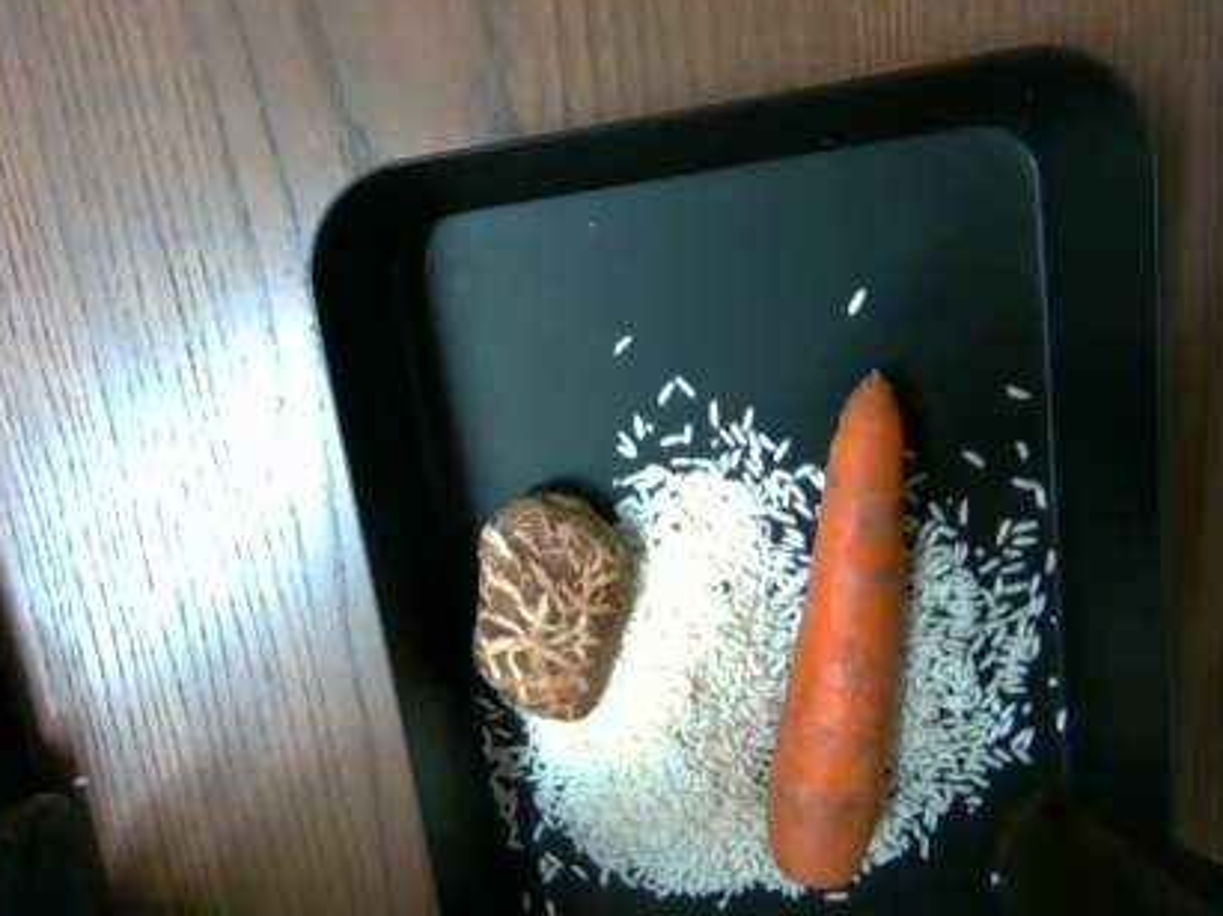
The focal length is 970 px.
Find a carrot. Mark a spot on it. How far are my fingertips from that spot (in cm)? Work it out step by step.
Where the fingertips would meet: pixel (539, 844), depth ≈ 9.5 cm
Carrot: pixel (834, 721), depth ≈ 25.1 cm
Forward = object depth - fingertip depth = 25.1 - 9.5 = 15.6 cm
Right of the fingertips ≈ 7.5 cm
Down from the fingertips ≈ 2.3 cm
Distance = sqrt(forward^2 + right^2 + down^2) = sqrt(15.6^2 + 7.5^2 + 2.3^2) = 17.5 cm
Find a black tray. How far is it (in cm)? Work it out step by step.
Position in the image: (941, 188)
Edge pixels: (390, 650), (1155, 515)
Apparent size = sqrt((1155 - 390)^2 + (650 - 515)^2) = 777 px
Actual size ≈ 18.9 cm
Distance from the camera = focal length * actual size / apparent size = 970 * 18.9 / 777 = 23.6 cm
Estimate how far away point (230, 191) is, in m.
0.27
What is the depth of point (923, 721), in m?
0.27
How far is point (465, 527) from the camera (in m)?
0.28
